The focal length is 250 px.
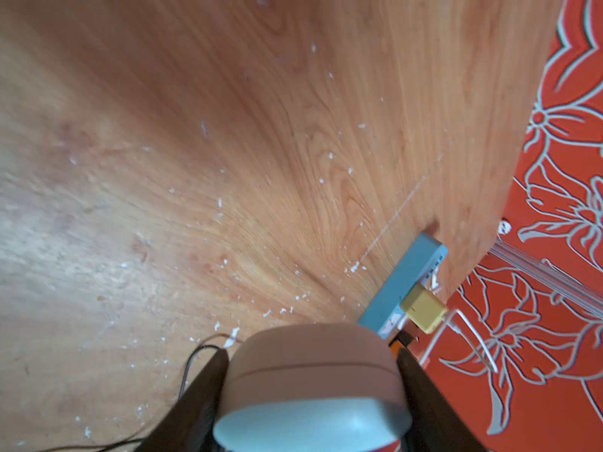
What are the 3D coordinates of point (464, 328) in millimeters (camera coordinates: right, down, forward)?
(478, 279, 731)

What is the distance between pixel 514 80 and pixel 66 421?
504 mm

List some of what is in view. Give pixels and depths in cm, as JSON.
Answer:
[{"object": "pale headset case", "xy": [313, 376], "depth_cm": 6.9}]

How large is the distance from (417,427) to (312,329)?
0.040 m

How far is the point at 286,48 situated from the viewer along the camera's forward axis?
0.125 metres

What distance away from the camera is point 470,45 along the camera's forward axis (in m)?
0.210

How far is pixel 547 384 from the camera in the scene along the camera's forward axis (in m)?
0.601

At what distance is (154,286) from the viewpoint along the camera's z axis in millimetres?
150

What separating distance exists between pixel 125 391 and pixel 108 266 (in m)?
0.100

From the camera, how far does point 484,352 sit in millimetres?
684

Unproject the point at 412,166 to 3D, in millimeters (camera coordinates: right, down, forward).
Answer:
(112, -57, 249)

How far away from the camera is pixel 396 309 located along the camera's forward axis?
1.141 feet

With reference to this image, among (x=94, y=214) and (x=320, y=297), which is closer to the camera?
(x=94, y=214)

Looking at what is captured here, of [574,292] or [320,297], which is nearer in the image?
[320,297]

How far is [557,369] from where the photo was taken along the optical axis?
604 millimetres

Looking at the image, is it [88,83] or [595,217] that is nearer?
[88,83]

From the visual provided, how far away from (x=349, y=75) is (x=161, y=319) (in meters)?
0.185

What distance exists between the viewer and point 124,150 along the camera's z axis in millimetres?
109
